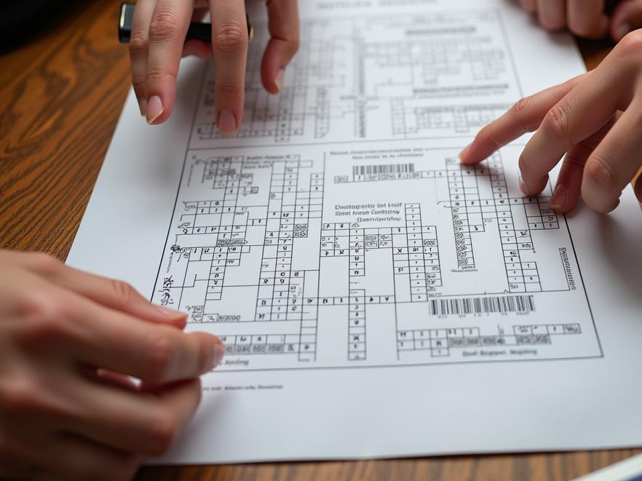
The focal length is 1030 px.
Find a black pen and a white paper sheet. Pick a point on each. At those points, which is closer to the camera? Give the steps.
Black pen: pixel (191, 33), depth ≈ 69.1 cm
White paper sheet: pixel (395, 248), depth ≈ 59.2 cm
Compare the depths: 59.2 < 69.1
Closer: white paper sheet
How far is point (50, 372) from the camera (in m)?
0.498
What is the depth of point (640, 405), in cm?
52.0
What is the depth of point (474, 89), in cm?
70.1
